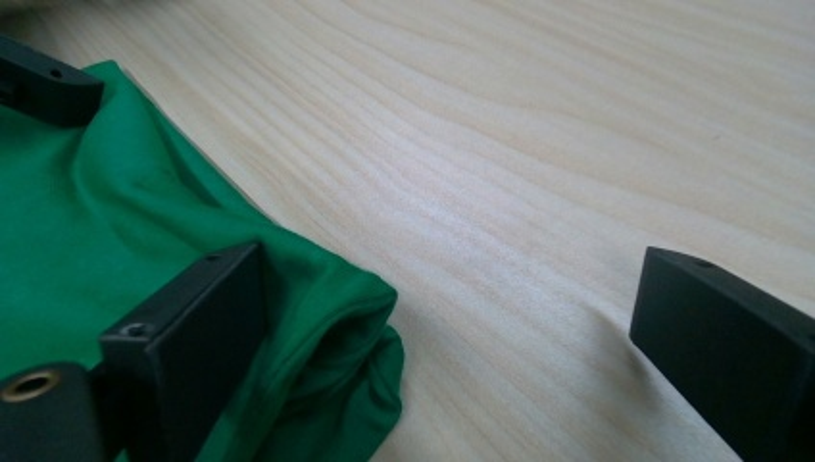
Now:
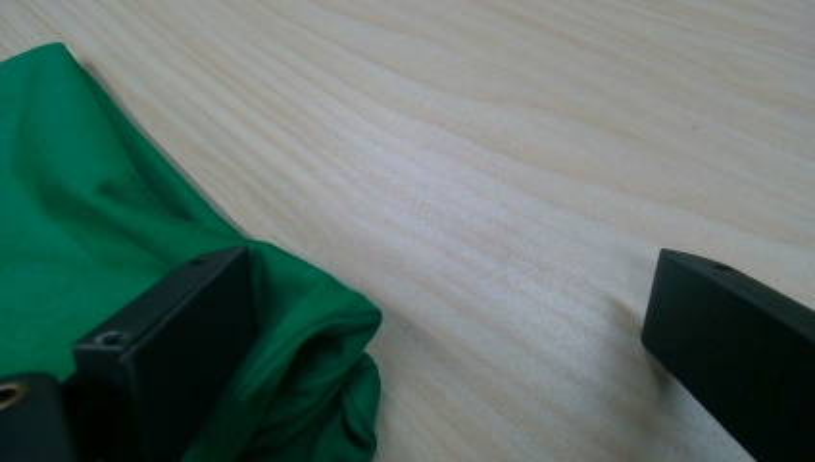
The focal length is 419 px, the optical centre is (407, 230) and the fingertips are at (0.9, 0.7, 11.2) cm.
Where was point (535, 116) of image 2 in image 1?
[562, 122]
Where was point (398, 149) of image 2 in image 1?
[432, 147]
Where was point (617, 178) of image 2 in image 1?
[639, 181]
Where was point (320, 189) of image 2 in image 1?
[358, 180]
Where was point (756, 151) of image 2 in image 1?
[776, 161]
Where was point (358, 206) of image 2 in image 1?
[393, 197]
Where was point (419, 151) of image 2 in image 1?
[452, 149]
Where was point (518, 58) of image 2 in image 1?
[547, 68]
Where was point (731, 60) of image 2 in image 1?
[756, 75]
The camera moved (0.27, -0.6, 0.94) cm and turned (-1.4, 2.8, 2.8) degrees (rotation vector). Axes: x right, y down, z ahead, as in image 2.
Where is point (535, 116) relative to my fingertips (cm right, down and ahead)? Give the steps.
Match in image 1: (562, 122)
Lens distortion: small
Without the rotation = (562, 122) rotated by (1.4, -2.8, -2.8) degrees = (534, 106)
Shift in y = 106 − 116 = -10 px
Pixels from centre = 106 − 230 = -124 px
Depth = (focal length × move down − pixels from centre × move ahead) / shift = (419 × (-0.6) − (-124) × 0.94) / (-10) = (-251.4 − (-116.56)) / (-10) = -134.84 / (-10) = 13.5 cm
Right of the camera = (x − centre x) × depth / focal length = (535 − 407) × 13.5 / 419 = 4.1 cm
Down from the camera = (y − centre y) × depth / focal length = (116 − 230) × 13.5 / 419 = -3.7 cm
From the fingertips = (right, down, depth) − fingertips = (4.1, -3.7, 13.5) − (0.9, 0.7, 11.2) = (3.2, -4.4, 2.3) cm
Would closing now pinch that exact spot? no
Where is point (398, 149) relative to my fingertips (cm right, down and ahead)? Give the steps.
Match in image 1: (432, 147)
Lens distortion: small
Without the rotation = (432, 147) rotated by (1.4, -2.8, -2.8) degrees = (407, 136)
Shift in y = 136 − 149 = -13 px
Pixels from centre = 136 − 230 = -94 px
Depth = (focal length × move down − pixels from centre × move ahead) / shift = (419 × (-0.6) − (-94) × 0.94) / (-13) = (-251.4 − (-88.36)) / (-13) = -163.04 / (-13) = 12.5 cm
Right of the camera = (x − centre x) × depth / focal length = (398 − 407) × 12.5 / 419 = -0.3 cm
Down from the camera = (y − centre y) × depth / focal length = (149 − 230) × 12.5 / 419 = -2.4 cm
From the fingertips = (right, down, depth) − fingertips = (-0.3, -2.4, 12.5) − (0.9, 0.7, 11.2) = (-1.2, -3.1, 1.3) cm
Would closing now pinch that exact spot? no
